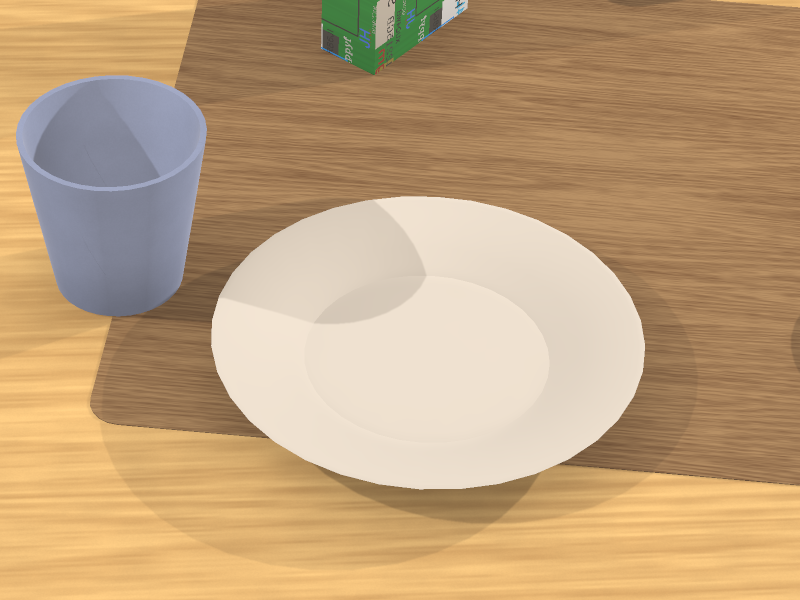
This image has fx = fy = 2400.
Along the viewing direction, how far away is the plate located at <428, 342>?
116.1 cm.
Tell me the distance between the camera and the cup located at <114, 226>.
112.2 cm.
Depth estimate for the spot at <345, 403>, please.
112.7 cm.
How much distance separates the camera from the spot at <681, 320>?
118.5 cm.
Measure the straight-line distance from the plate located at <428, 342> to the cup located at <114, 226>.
16.2 cm.
